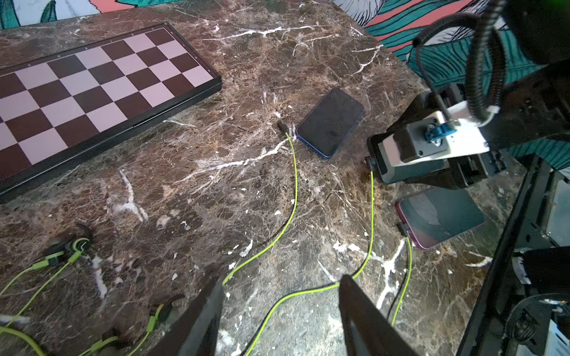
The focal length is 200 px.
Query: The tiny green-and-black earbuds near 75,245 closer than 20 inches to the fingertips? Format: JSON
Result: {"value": true}
